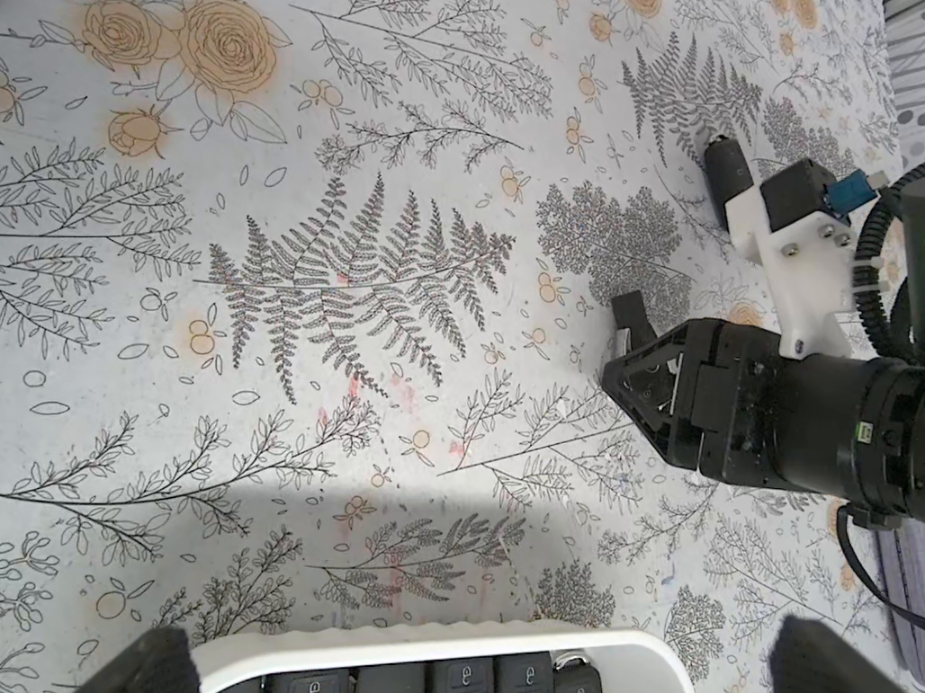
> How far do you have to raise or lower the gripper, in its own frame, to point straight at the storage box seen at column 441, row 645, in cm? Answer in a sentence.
Move 10.9 centimeters down.
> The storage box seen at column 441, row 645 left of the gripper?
yes
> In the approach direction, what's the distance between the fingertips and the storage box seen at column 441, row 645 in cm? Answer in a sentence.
That'd be 7.8 centimeters.
